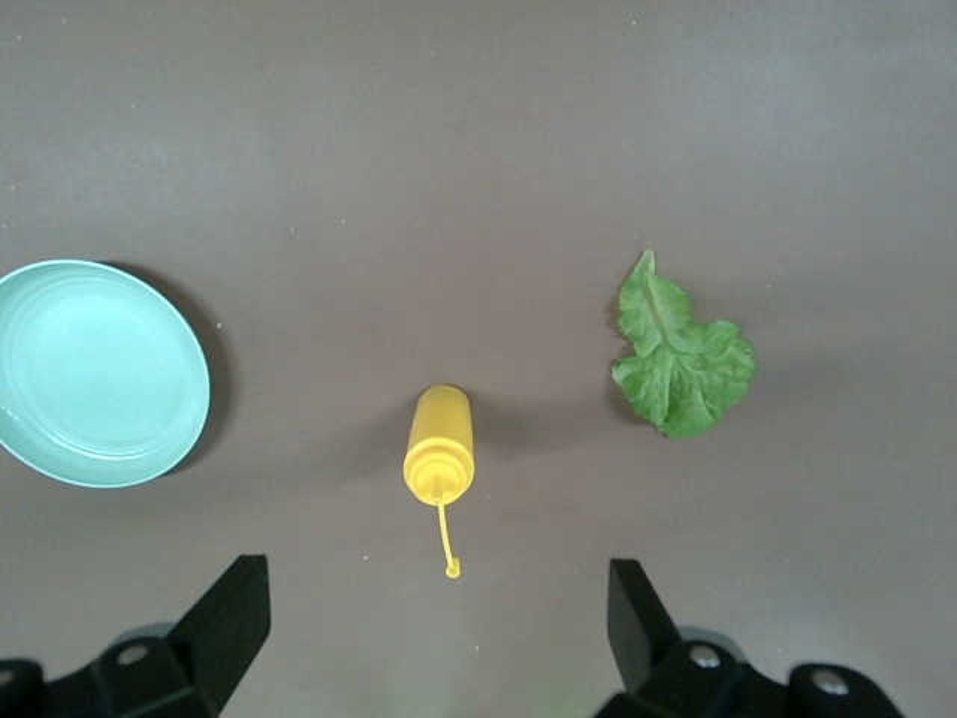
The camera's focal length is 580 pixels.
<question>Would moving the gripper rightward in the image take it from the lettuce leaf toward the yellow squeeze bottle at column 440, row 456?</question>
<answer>No</answer>
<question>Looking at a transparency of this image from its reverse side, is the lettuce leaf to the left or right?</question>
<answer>Left</answer>
